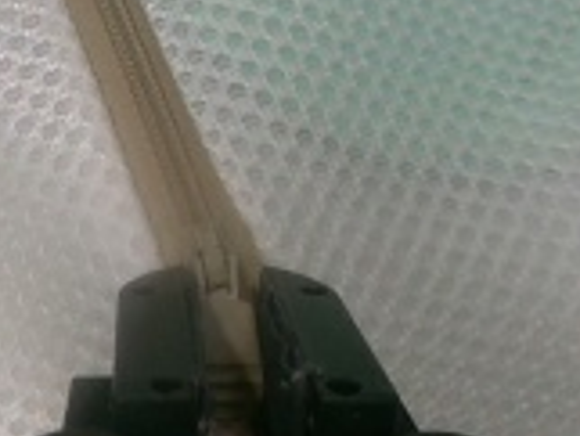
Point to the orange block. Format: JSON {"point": null}
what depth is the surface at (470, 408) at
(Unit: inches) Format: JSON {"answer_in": 5.1}
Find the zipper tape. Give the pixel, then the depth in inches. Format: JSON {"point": [120, 34], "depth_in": 5.8}
